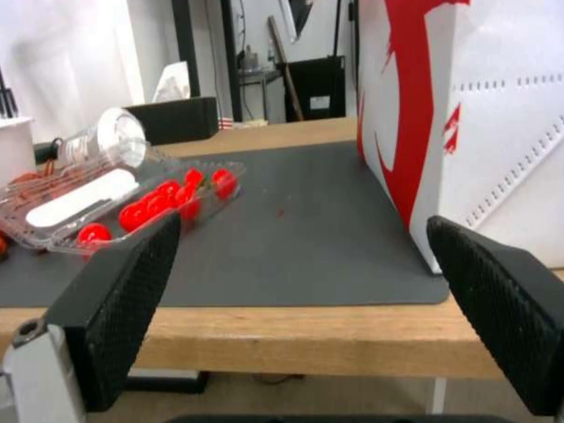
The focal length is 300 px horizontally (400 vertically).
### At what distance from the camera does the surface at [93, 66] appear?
795 mm

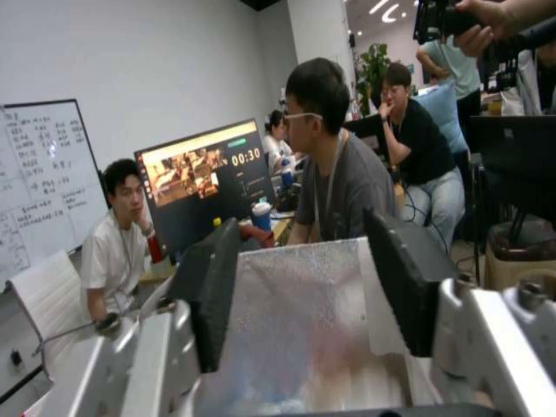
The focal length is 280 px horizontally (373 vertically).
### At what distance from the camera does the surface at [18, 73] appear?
2035 mm

